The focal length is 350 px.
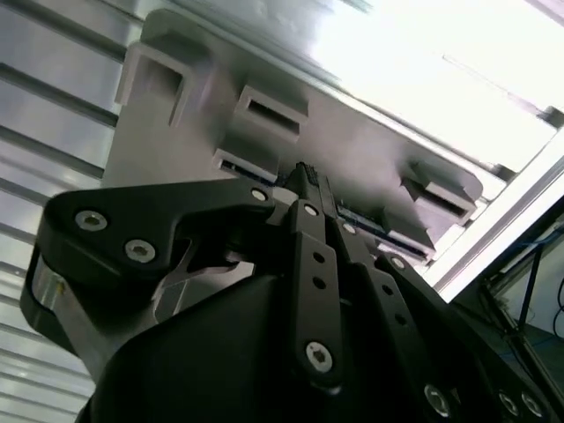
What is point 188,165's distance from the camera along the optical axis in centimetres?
21.5

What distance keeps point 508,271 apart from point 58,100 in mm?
1371

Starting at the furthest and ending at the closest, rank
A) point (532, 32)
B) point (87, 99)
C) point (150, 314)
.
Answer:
1. point (87, 99)
2. point (532, 32)
3. point (150, 314)

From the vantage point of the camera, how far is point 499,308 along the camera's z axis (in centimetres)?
110.7

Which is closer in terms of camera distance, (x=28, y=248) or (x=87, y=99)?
(x=87, y=99)

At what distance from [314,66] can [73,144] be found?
156 mm

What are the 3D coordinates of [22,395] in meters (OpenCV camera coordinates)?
(-0.278, 0.201, 0.372)

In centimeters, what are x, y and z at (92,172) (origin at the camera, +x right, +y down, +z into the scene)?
(-12.5, -2.4, 22.9)

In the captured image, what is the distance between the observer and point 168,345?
6.2 centimetres

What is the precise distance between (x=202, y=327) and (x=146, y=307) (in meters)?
0.017

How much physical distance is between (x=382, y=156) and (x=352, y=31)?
0.071 meters

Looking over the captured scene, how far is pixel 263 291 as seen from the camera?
8.6cm

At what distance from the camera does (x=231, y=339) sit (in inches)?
2.72

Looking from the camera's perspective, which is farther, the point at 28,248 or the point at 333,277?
the point at 28,248

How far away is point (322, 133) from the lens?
0.202 metres

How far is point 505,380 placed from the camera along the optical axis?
86 mm

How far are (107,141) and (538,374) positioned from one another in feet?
3.846

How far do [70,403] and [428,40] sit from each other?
47.2cm

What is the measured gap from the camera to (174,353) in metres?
0.061

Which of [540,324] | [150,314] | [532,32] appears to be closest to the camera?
[150,314]

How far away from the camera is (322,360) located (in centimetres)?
6.6

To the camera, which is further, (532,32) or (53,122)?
(53,122)

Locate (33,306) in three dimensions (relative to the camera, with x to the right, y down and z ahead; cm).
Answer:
(-5.9, 2.3, 8.2)
